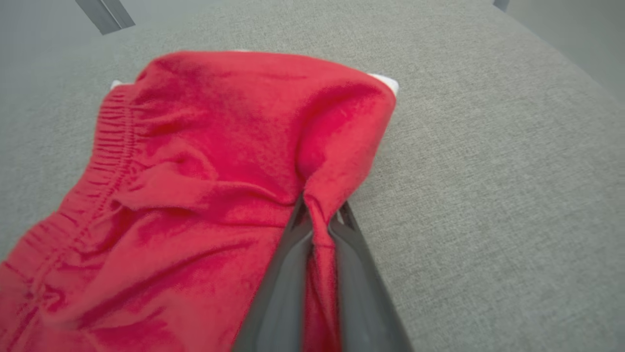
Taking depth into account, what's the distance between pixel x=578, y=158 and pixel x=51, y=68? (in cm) 42.4
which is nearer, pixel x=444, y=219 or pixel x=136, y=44 pixel x=444, y=219
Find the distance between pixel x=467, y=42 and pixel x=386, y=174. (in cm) 14.8
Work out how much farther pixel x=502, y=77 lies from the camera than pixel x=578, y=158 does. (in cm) 3.6
